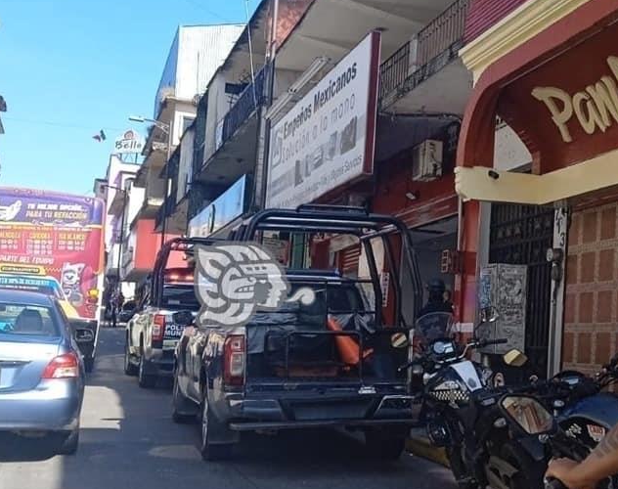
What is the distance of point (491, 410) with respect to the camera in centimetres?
552

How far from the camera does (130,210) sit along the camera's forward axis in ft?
214

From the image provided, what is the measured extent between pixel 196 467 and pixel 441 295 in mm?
4198

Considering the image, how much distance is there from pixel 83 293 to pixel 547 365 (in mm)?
8616

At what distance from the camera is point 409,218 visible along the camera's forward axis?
50.6 ft

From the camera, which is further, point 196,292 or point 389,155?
point 389,155

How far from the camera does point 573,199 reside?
30.4 feet

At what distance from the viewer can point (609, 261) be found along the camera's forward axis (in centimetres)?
894

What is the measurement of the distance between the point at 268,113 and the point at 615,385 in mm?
13261

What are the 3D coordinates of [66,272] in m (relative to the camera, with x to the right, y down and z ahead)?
(-4.30, 0.50, 15.42)

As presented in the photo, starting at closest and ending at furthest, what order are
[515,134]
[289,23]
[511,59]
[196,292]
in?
[511,59], [515,134], [196,292], [289,23]

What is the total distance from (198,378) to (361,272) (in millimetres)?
7563

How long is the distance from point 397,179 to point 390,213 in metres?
0.74

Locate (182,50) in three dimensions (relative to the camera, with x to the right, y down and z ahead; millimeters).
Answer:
(-6386, -9789, 43646)

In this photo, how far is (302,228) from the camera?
8.98 meters

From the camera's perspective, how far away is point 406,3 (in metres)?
15.1

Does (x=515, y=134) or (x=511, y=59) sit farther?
(x=515, y=134)

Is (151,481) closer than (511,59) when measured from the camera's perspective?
Yes

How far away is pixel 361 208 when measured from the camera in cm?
892

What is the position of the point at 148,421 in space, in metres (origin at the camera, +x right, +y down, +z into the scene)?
(-1.93, 2.12, 10.40)

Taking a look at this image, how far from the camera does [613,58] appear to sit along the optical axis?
760 centimetres

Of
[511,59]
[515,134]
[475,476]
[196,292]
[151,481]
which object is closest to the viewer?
[475,476]

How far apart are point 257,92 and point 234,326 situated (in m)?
14.9
